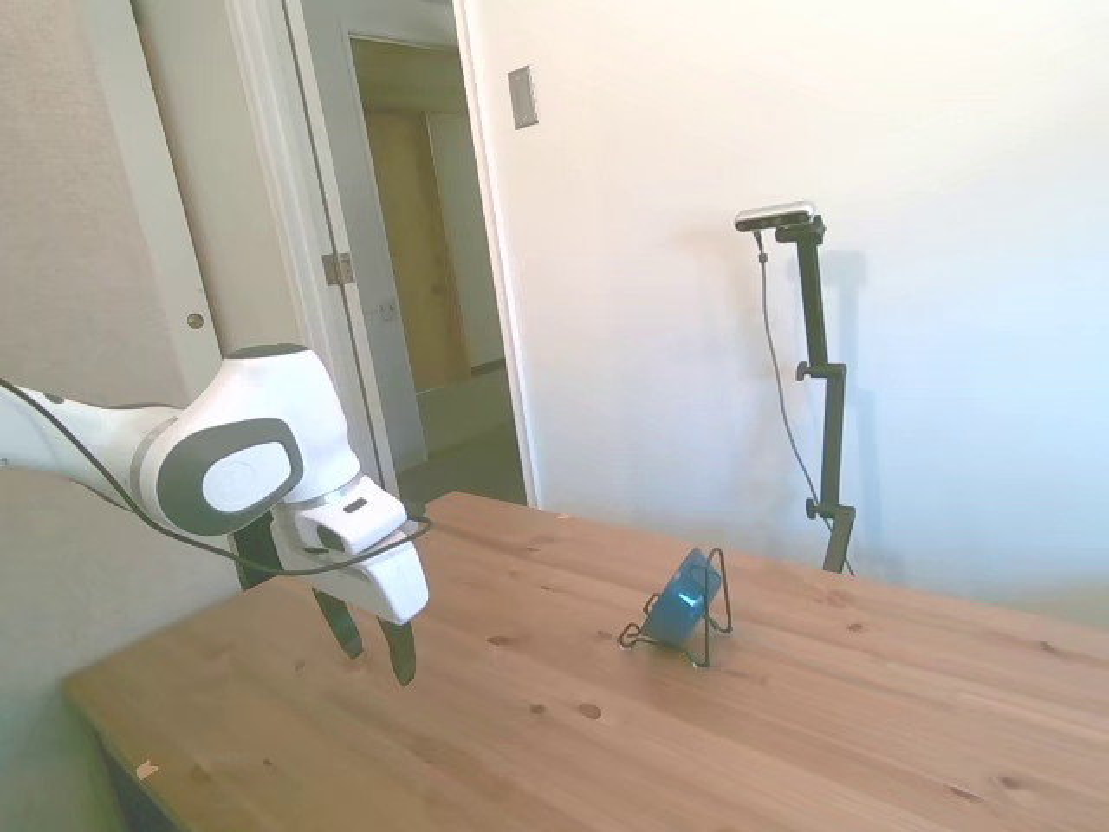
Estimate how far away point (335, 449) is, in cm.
60.3
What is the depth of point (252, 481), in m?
0.529
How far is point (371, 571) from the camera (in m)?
0.585
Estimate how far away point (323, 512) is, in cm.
59.8
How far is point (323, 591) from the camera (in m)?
0.701
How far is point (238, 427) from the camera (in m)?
0.528
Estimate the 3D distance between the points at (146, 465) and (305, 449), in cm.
11.7
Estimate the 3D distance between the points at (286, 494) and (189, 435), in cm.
8.9
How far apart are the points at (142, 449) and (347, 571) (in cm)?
20.2
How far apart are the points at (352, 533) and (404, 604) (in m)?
0.081
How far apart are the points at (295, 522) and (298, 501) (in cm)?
2.1
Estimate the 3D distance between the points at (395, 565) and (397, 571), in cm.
0.5
